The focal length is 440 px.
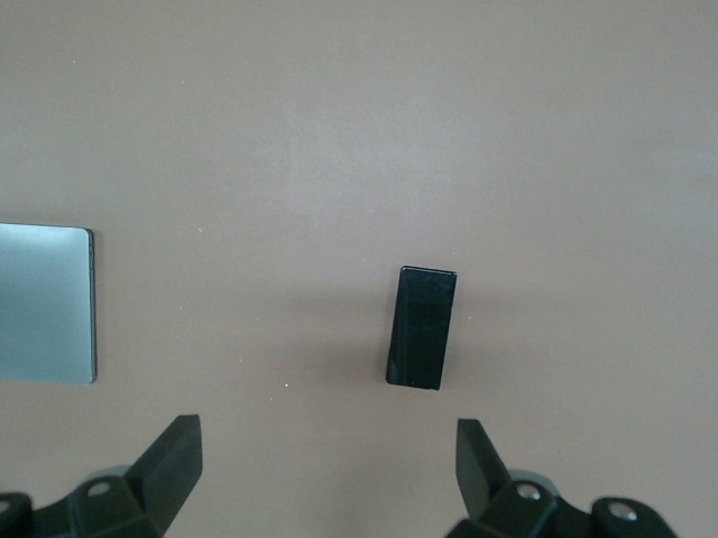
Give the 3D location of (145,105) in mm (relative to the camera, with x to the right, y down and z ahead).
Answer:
(-275, -209, 546)

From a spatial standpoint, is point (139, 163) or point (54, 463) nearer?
point (139, 163)

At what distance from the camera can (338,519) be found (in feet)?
1.993

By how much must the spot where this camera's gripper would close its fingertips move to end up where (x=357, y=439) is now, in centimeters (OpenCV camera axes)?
(0.5, 17.2, 42.9)

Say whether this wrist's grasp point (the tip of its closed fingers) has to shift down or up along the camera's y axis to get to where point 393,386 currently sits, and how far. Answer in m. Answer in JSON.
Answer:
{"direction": "down", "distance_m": 0.095}

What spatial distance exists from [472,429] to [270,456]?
1.749ft

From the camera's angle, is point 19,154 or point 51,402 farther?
point 51,402

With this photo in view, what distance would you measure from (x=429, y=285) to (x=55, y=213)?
1.633 feet

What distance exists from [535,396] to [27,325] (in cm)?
68.9

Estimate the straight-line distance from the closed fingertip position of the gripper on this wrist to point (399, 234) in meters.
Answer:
0.411

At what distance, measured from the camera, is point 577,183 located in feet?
1.776

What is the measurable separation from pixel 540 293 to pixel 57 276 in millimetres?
634

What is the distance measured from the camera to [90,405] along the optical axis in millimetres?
598

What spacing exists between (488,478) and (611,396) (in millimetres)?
560

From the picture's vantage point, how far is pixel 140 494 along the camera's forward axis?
11.3cm

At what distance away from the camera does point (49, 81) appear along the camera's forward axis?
1.790ft

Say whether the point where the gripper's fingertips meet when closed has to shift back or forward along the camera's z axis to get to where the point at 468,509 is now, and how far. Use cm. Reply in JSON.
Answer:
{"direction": "back", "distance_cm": 3.0}

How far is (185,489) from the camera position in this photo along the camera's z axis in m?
0.138

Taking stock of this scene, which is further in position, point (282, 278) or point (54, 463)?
point (54, 463)

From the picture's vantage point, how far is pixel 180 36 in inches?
21.03

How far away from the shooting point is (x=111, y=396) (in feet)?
1.953

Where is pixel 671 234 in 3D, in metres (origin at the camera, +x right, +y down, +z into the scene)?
(0.393, -0.046, 0.545)

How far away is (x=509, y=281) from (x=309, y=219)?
271mm

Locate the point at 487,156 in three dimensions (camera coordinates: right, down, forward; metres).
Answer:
(0.157, -0.143, 0.541)

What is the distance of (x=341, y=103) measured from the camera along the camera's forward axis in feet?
1.766
